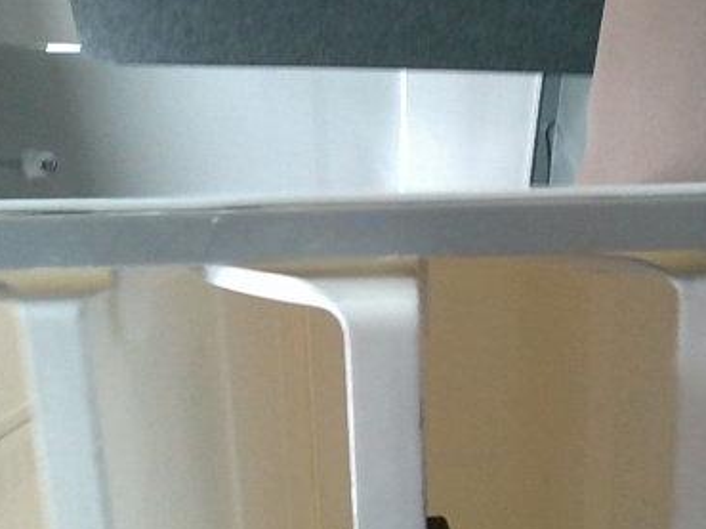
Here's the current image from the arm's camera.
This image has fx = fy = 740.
Input: What's the camera's distance to the spot at pixel (279,421) in inches?
Output: Maybe 8.9 inches.
Input: How far is the spot at pixel (491,216) from me, looking through this camera in inches?
Output: Roughly 5.5 inches.
Input: Measure the spot at pixel (252,346) to the spot at pixel (491,216), straight line. I need it in inches.
Output: About 4.1 inches, straight-line.
Input: How far is the spot at pixel (502,281) from me, looking through this camera in inches?
Output: 10.6 inches.
Input: Guess how far the spot at pixel (84,212) is from the lens. I need it in inches.
Output: Estimated at 5.8 inches.
Input: The spot at pixel (651,239) is how far from the camera in inches?
Output: I'd estimate 5.4 inches.
Input: Guess how far the spot at pixel (359,402) is from the lens. I need it in inches.
Output: Roughly 5.1 inches.
